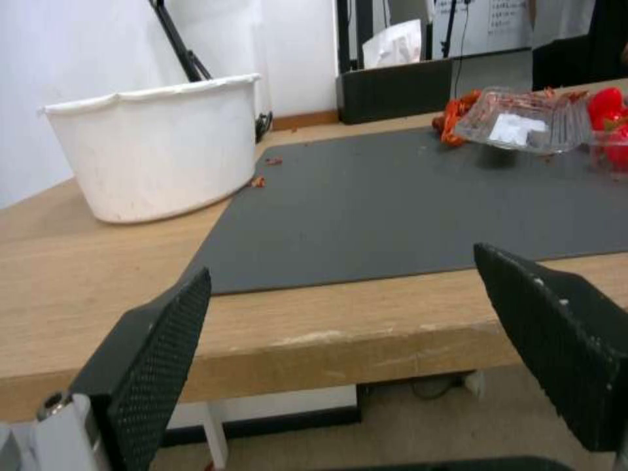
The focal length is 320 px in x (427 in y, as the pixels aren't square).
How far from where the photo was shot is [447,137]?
39.8 cm

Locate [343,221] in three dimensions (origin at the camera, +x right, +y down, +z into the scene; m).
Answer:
(0.025, -0.011, 0.262)

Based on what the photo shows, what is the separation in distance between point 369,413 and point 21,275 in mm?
981

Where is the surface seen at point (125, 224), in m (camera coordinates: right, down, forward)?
(-0.198, -0.012, 0.333)

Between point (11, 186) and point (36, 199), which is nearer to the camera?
point (36, 199)

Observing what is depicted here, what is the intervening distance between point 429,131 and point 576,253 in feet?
1.180

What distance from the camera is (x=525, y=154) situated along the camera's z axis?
346mm

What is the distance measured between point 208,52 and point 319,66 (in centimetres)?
26.4

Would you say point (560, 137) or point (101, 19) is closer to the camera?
point (560, 137)

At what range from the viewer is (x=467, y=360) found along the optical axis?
0.153 m

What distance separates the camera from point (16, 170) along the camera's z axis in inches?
31.50

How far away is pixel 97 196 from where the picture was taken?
324 millimetres

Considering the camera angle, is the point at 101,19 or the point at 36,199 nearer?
the point at 36,199

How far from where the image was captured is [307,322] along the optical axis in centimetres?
16.8

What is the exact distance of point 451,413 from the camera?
39.80 inches

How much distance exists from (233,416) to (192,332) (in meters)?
1.061

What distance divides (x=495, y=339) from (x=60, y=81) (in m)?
0.959

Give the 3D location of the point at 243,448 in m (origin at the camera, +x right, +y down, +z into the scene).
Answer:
(-0.222, 0.502, 1.008)

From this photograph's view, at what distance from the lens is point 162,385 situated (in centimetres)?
8.4

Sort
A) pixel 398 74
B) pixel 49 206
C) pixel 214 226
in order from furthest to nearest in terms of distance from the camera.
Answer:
pixel 398 74 → pixel 49 206 → pixel 214 226

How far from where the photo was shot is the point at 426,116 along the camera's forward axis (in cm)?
66.0

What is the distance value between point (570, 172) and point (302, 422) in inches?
36.91

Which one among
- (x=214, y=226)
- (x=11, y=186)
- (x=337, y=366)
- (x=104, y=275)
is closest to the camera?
(x=337, y=366)
